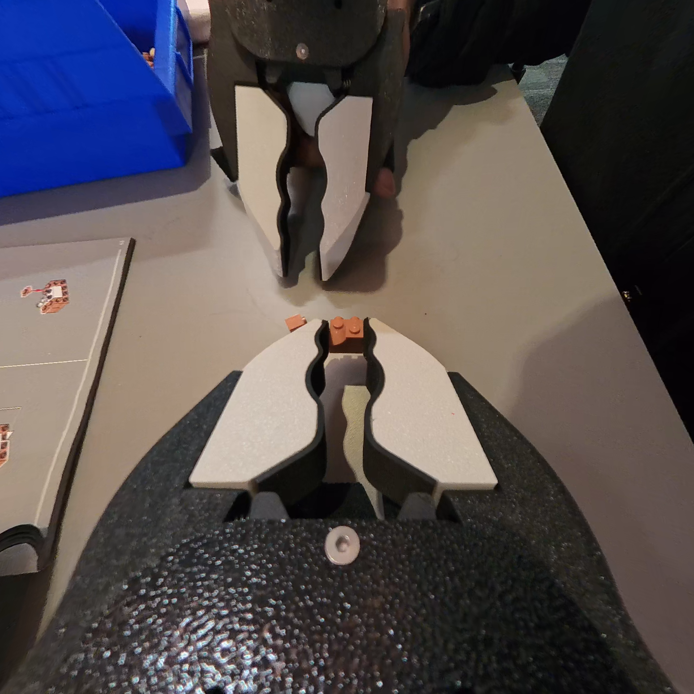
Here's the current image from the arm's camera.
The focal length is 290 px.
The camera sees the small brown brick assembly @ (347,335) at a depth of 129 mm.
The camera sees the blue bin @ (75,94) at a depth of 182 mm.
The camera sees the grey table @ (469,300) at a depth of 185 mm.
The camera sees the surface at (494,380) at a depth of 164 mm.
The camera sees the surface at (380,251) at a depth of 202 mm.
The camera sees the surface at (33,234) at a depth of 218 mm.
